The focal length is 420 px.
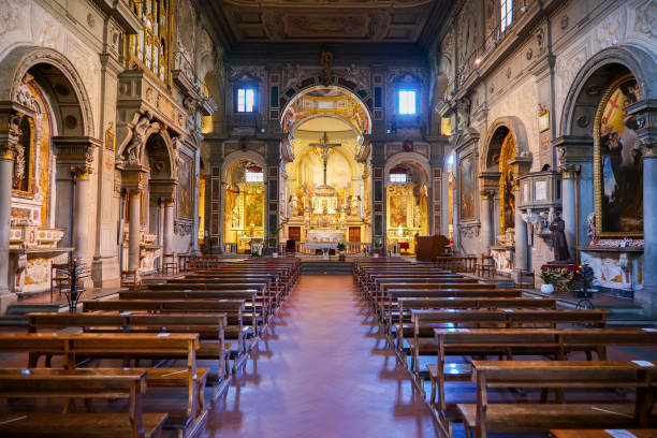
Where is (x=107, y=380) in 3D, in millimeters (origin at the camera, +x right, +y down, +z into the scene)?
(-1161, 850, 2234)

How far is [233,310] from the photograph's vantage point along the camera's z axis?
17.6ft

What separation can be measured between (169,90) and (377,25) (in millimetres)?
11984

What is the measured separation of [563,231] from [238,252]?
65.8 ft

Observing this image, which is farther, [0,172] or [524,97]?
[524,97]

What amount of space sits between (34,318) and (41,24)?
7.11 meters

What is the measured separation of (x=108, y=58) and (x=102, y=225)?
13.9 ft

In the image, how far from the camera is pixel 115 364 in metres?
4.96

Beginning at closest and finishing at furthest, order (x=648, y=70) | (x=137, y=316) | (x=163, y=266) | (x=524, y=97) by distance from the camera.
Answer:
1. (x=137, y=316)
2. (x=648, y=70)
3. (x=524, y=97)
4. (x=163, y=266)

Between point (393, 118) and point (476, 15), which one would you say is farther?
point (393, 118)

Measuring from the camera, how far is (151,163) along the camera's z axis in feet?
47.8

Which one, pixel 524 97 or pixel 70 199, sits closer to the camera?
pixel 70 199

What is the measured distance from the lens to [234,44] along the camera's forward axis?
77.8 feet

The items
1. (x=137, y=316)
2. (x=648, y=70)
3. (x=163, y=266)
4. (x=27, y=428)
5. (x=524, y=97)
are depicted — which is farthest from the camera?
(x=163, y=266)

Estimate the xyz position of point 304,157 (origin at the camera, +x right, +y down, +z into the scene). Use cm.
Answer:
(-195, -499, 3434)

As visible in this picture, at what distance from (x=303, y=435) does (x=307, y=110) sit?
1152 inches

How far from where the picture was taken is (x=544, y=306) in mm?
5445

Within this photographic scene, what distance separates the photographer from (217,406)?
377 centimetres

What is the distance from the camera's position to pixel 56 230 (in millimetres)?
9273

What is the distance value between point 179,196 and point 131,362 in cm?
1250

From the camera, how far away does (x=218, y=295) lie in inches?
243

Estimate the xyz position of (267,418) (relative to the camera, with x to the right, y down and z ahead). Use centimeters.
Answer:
(-50, 165, 352)

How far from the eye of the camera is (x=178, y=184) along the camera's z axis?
1653 cm
